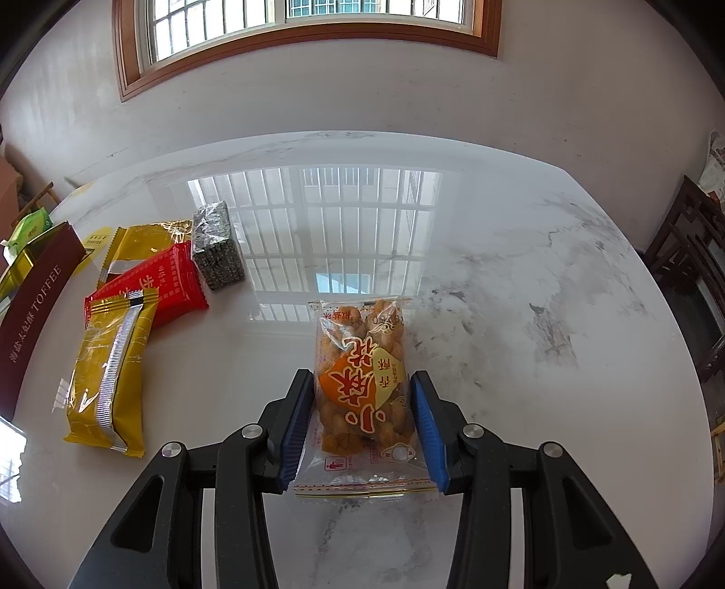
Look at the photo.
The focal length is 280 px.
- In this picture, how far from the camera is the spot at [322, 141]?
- 353 mm.
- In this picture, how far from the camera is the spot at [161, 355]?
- 133 mm.
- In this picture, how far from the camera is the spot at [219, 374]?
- 129 mm.
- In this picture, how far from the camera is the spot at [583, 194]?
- 305 mm.
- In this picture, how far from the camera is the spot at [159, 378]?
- 124 mm.
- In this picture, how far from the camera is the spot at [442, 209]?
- 230 mm.
